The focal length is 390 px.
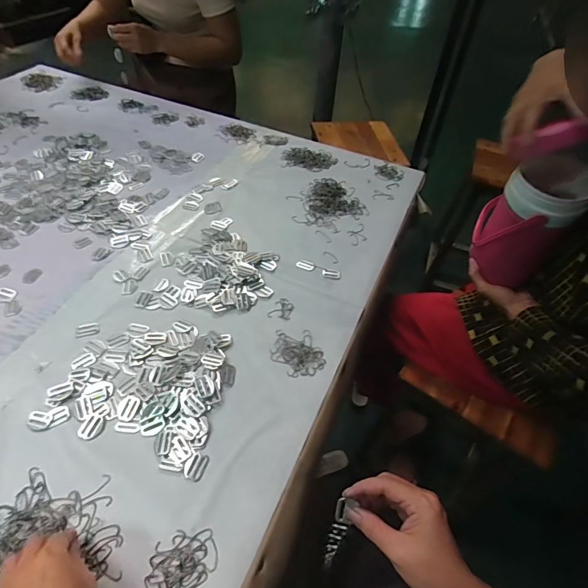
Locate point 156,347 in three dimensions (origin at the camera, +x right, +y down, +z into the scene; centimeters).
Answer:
(-20.9, 8.2, 60.1)

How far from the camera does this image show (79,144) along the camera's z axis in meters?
0.975

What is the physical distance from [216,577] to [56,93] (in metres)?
1.310

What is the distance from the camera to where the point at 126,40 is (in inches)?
43.52

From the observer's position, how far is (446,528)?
338 mm

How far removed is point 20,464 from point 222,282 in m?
0.370

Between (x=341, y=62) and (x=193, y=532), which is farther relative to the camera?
(x=341, y=62)

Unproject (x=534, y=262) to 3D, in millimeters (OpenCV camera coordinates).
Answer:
(382, -50, 619)

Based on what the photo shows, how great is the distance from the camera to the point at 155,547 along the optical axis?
436 millimetres

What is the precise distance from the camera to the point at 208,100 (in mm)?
1336

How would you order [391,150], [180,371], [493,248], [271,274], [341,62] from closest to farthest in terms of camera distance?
[180,371], [493,248], [271,274], [391,150], [341,62]

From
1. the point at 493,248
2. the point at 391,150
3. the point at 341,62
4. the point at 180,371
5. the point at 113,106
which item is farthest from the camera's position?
the point at 341,62

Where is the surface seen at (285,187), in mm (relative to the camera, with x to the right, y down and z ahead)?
(-18, -242, 894)

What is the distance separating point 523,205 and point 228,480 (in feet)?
1.776

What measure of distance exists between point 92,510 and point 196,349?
0.234 m

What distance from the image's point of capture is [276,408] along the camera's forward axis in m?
0.547

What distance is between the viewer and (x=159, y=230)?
2.572 feet

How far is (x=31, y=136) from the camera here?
3.275ft

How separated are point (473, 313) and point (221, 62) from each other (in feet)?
3.562

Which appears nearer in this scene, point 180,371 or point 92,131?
point 180,371

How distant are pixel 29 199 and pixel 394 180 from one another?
0.795 metres

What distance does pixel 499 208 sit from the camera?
595 mm

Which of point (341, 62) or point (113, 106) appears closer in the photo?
point (113, 106)
